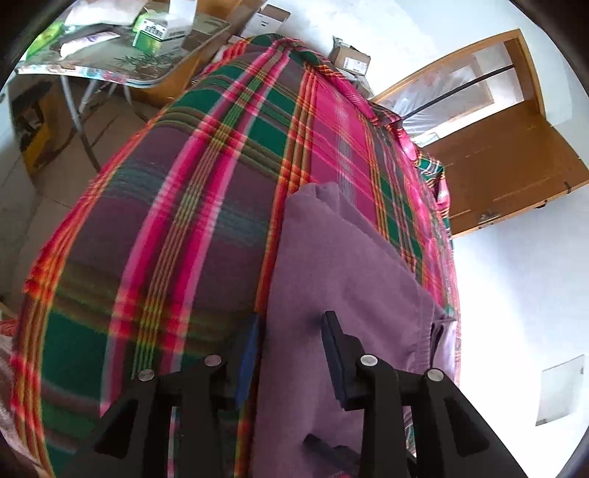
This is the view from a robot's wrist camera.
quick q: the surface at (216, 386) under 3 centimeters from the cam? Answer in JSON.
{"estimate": false}
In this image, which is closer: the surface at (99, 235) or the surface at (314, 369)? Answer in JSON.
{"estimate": "surface at (99, 235)"}
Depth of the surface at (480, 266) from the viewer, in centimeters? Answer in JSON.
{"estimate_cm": 118.7}
